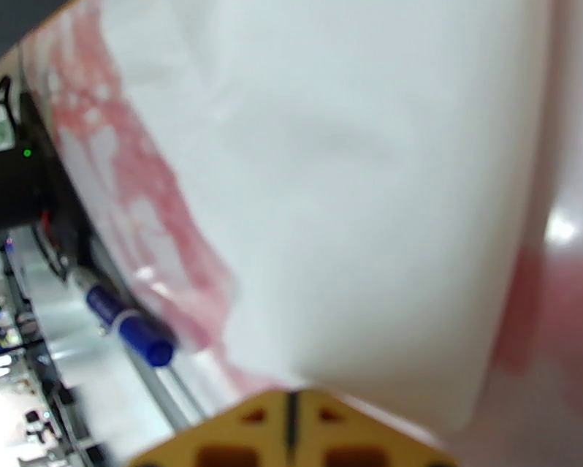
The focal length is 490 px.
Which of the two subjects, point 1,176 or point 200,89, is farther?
point 1,176

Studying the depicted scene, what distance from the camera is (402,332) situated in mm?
81

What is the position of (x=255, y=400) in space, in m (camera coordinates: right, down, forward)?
(-0.007, 0.031, 0.086)

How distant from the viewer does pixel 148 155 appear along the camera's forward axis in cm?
17.1

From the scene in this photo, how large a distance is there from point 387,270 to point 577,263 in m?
0.031

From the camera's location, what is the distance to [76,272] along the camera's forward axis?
0.921 feet

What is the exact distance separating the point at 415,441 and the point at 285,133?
2.39 inches

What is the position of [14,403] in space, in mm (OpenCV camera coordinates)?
(-2216, 1447, 3246)

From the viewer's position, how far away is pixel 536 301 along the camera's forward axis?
68mm

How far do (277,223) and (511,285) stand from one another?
0.157ft

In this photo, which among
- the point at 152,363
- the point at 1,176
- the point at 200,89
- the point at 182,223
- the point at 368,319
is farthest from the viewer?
the point at 1,176

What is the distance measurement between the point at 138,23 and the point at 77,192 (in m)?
0.167

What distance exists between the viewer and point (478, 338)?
0.073 meters

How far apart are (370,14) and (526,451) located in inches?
3.24

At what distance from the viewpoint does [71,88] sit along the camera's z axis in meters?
0.242

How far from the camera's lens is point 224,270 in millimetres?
146

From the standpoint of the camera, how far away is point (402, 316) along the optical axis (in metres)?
0.080

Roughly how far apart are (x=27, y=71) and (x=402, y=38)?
398 mm

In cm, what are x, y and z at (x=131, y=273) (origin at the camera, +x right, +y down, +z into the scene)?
(-7.5, 2.0, 22.3)

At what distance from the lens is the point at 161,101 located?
0.133 metres

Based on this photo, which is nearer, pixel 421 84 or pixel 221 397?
pixel 421 84

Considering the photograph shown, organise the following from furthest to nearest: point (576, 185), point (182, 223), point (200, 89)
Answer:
point (182, 223), point (200, 89), point (576, 185)

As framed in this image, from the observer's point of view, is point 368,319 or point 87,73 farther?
point 87,73
